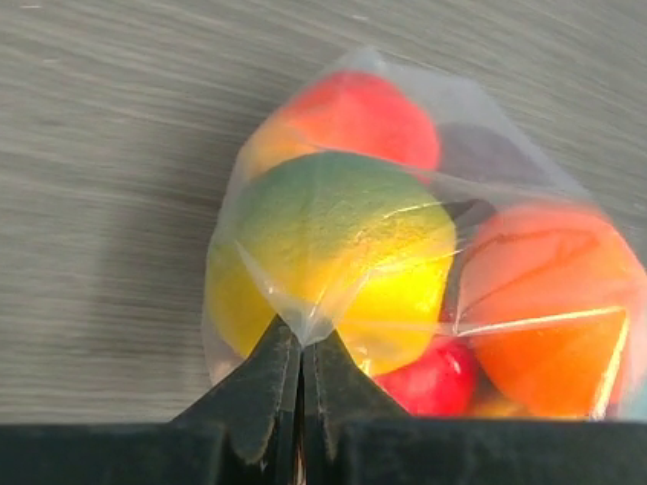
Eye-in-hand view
| farther item, the point at 35,178 vs the point at 277,244 | The point at 35,178 |
| the point at 14,398 → the point at 240,51 length | 17 cm |
| true distance the point at 311,416 to the point at 277,244 | 7 cm |
| closer one (the point at 9,109, the point at 240,51) | The point at 9,109 |
| distance camera to the point at 14,398 | 21 cm |
